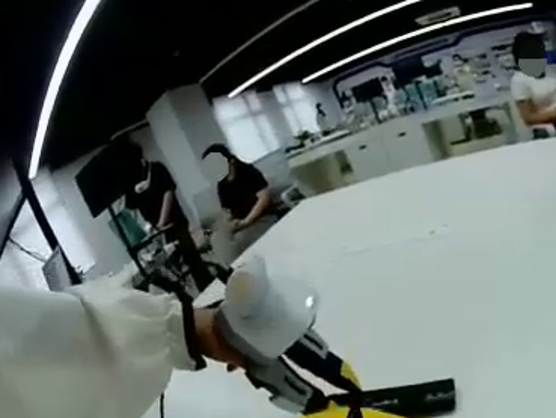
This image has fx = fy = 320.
At what distance from the camera does the point at (255,32) appear (cm)? Return JSON.
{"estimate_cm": 351}

The point at (369,266) or the point at (491,281), farther from camera? Return JSON.
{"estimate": "point at (369,266)"}

I'd like the distance from the camera to the point at (181,180). I need it in cm. Return JSON.
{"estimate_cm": 406}

The point at (350,400) — depth (cm)? Return JSON.
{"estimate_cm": 29}

How far from the camera would you say the point at (308,5) is (cm)? Return JSON.
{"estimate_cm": 312}

How far away from the viewer does the point at (452,86) sit (cm)? Return JSON.
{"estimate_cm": 345}

